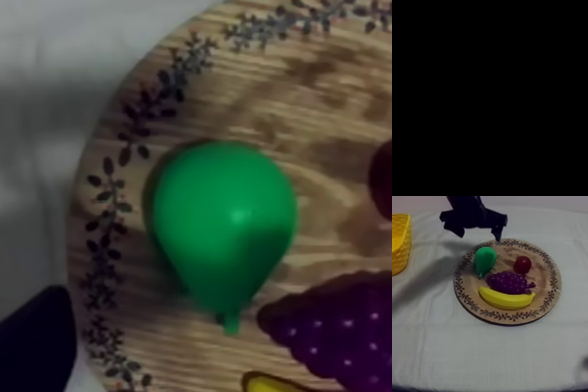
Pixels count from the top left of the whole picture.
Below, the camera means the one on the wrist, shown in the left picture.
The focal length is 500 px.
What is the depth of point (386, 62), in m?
0.27
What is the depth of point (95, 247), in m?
0.26
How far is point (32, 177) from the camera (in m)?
0.26
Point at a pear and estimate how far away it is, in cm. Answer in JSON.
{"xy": [223, 226], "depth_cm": 21.6}
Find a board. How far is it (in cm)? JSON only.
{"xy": [310, 72], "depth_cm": 27.0}
